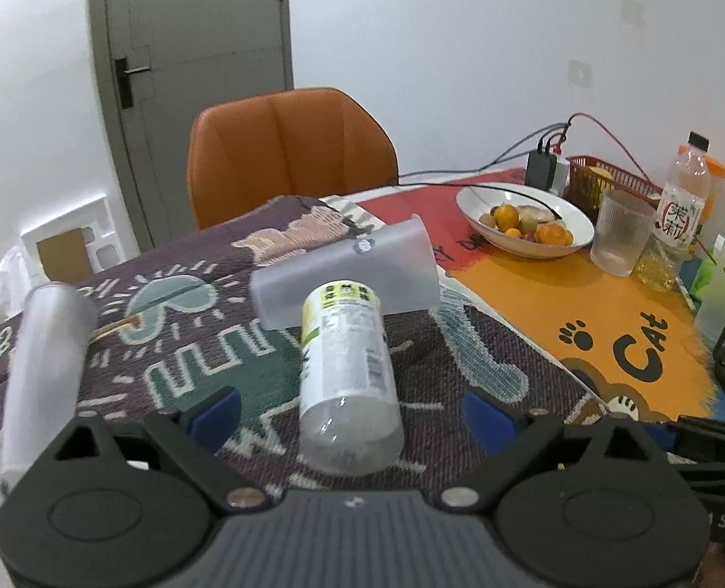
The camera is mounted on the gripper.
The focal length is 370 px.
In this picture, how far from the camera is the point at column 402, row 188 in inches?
Seen from the camera, the point at column 402, row 188 lies at a depth of 24.1 inches.
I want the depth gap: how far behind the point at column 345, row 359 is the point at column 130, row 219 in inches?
The point at column 130, row 219 is more remote from the camera than the point at column 345, row 359 by 45.8 inches.
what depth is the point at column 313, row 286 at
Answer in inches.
The range from the camera to the point at column 313, row 286 is 11.9 inches.
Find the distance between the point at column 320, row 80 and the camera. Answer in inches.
The camera is separated from the point at column 320, row 80 by 52.5 inches.
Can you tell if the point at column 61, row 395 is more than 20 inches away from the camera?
no
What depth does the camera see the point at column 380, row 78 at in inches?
In this image, the depth of the point at column 380, row 78 is roughly 41.7 inches.
